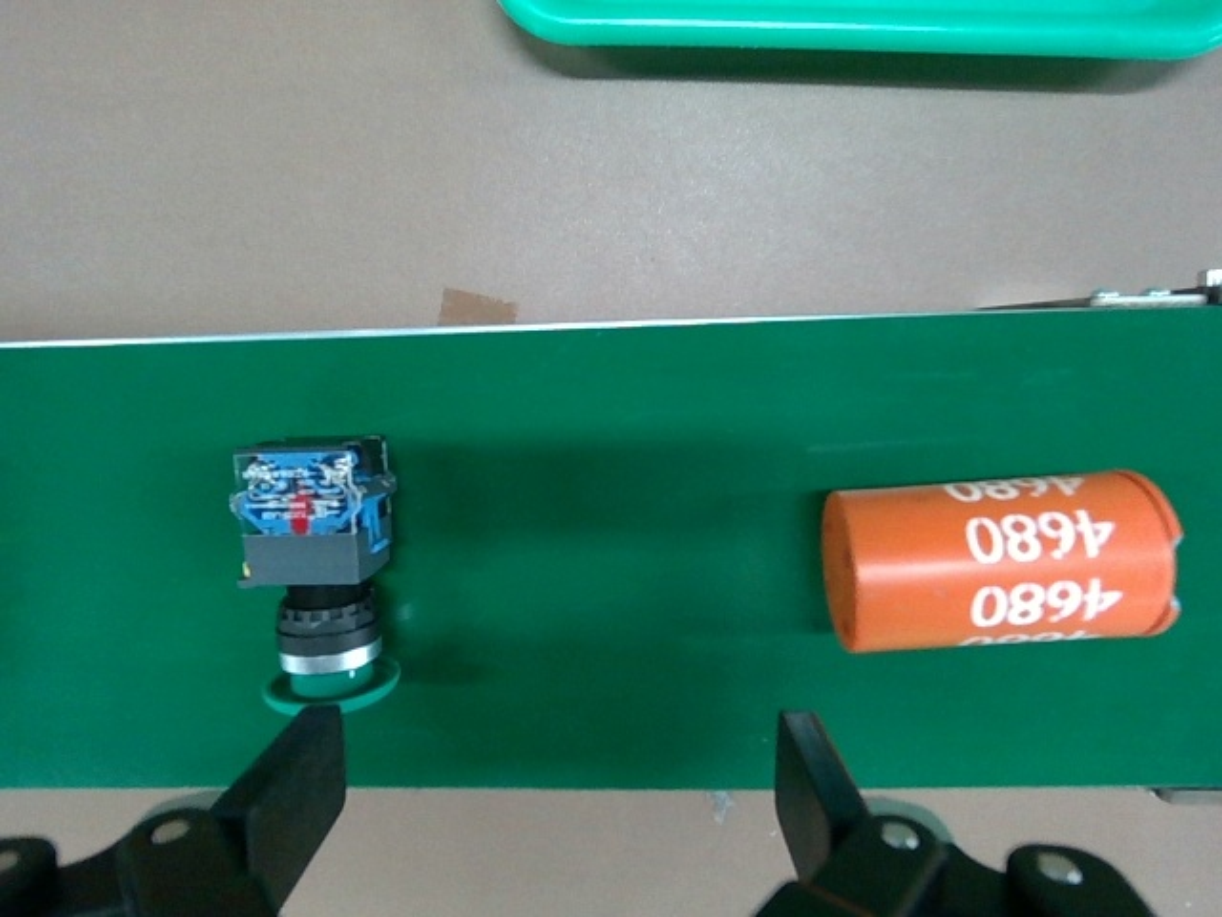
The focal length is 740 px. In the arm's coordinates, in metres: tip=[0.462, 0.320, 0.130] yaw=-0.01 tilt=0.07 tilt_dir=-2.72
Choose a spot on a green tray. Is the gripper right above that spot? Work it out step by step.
Green tray: at (604, 610)
Where the gripper would land: (591, 625)
Error right in the image ≈ 0.004 m
Error up in the image ≈ 0.005 m
Image right, in the arm's axes = (cos(yaw), sin(yaw)) = (cos(-0.01), sin(-0.01)) = (1.000, -0.010)
Image up, in the arm's axes = (-sin(yaw), cos(yaw)) = (0.010, 1.000)
Move = error right * image right + error up * image up = 0.004 * (1.000, -0.010) + 0.005 * (0.010, 1.000) = (0.004, 0.005) m
Target = tip + move = (0.462, 0.320) + (0.004, 0.005) = (0.466, 0.325) m
Distance to move = sqrt(0.004^2 + 0.005^2) = 0.006 m
Lined up (within 0.02 m)? 0.006 < 0.02, so yes
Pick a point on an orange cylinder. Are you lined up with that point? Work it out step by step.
Orange cylinder: at (1066, 554)
Where the gripper would land: (591, 625)
Error right in the image ≈ 0.125 m
Error up in the image ≈ 0.031 m
Image right, in the arm's axes = (cos(yaw), sin(yaw)) = (cos(-0.01), sin(-0.01)) = (1.000, -0.010)
Image up, in the arm's axes = (-sin(yaw), cos(yaw)) = (0.010, 1.000)
Move = error right * image right + error up * image up = 0.125 * (1.000, -0.010) + 0.031 * (0.010, 1.000) = (0.125, 0.030) m
Target = tip + move = (0.462, 0.320) + (0.125, 0.030) = (0.587, 0.350) m
Distance to move = sqrt(0.125^2 + 0.030^2) = 0.129 m
Lined up (within 0.02 m)? 0.129 >= 0.02, so no
